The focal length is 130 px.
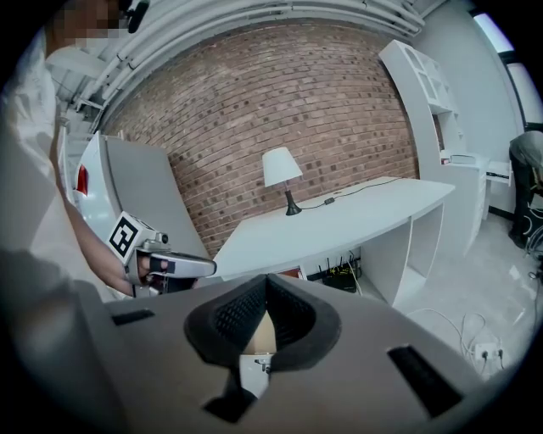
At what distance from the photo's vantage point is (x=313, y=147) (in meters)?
0.829

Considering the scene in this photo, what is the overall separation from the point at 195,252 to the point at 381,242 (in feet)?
4.143

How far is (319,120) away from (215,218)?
109.6 centimetres

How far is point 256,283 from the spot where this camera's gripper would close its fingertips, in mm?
18

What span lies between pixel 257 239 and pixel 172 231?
58.4 cm

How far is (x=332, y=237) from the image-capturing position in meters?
0.391

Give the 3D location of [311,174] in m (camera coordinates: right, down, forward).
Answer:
(0.306, -0.296, 0.883)

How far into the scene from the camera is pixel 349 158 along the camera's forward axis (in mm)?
837

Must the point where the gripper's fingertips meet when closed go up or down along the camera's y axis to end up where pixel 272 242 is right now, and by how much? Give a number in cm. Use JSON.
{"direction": "down", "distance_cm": 5.6}

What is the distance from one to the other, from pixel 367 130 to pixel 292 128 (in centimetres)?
62.5

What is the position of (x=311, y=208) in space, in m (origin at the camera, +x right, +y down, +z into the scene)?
(0.241, -0.034, 0.711)

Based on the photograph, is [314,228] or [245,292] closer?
[245,292]

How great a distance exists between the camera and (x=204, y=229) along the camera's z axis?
1.028 meters

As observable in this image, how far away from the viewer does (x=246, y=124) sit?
795mm

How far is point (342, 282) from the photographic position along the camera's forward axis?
89.2 cm

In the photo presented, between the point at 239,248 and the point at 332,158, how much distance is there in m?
0.872

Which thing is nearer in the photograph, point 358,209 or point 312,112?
point 358,209

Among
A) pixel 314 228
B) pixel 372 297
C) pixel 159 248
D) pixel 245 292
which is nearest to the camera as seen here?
pixel 245 292

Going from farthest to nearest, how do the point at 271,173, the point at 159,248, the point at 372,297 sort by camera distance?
1. the point at 372,297
2. the point at 271,173
3. the point at 159,248

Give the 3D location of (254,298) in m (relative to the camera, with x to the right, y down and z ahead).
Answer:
(-0.011, 0.061, 0.082)

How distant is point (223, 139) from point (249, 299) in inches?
40.16

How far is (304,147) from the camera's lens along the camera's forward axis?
2.727 ft

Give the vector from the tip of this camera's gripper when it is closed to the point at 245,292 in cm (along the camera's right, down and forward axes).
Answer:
(-0.8, -0.4, -3.3)

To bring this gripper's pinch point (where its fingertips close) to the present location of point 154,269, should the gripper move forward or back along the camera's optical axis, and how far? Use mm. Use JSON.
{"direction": "forward", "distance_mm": 46}

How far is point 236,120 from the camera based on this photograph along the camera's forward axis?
78.9cm

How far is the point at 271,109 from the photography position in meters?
0.761

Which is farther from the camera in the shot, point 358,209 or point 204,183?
point 204,183
